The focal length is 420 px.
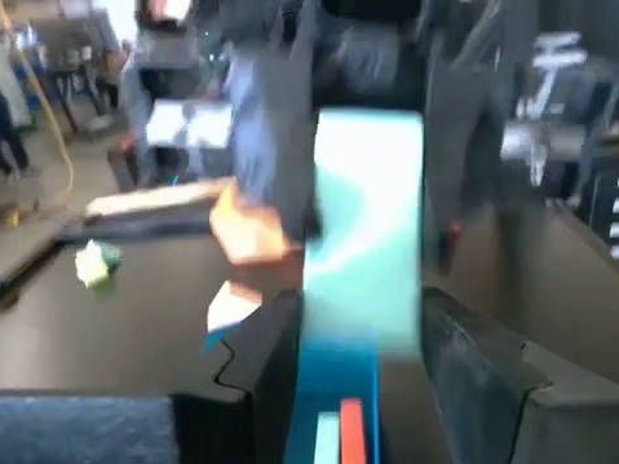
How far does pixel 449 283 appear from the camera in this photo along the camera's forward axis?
42.4 cm

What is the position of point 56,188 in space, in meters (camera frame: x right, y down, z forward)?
(-2.319, -0.402, 3.911)

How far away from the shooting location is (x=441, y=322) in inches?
3.46

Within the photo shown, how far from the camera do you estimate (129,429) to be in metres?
0.035

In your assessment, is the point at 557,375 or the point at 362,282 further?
the point at 362,282

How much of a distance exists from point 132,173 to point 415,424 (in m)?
3.536

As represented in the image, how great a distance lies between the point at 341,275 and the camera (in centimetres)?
10.5

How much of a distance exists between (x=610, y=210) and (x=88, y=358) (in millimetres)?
715

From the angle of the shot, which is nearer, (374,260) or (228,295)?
(374,260)

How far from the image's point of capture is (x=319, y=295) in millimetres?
105

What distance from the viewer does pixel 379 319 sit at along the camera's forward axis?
0.103m

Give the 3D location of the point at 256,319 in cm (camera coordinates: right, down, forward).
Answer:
(-1.0, 1.7, 8.4)

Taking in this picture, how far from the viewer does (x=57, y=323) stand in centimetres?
49.8

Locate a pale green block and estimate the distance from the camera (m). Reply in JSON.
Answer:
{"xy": [365, 233], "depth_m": 0.107}

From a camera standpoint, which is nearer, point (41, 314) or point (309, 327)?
point (309, 327)

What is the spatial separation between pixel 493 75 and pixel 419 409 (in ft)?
0.811

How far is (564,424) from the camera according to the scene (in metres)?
0.051

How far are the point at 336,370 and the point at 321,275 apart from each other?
0.236 meters
